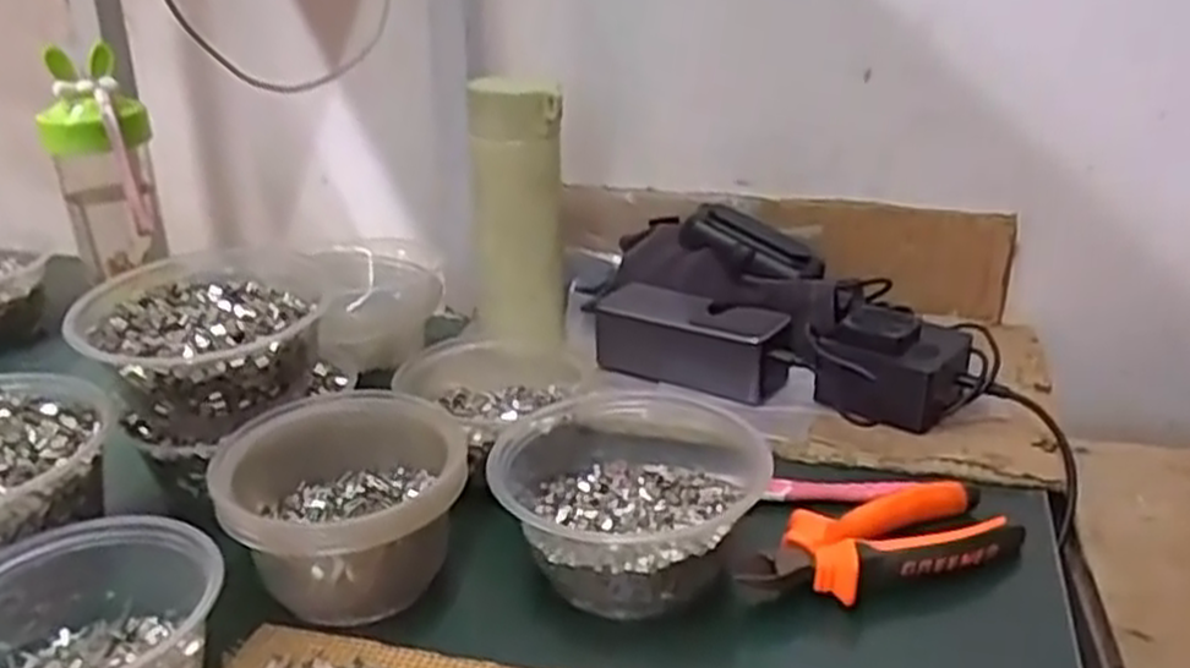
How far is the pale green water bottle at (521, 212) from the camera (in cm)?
69.5
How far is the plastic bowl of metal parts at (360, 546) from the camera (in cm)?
47.9
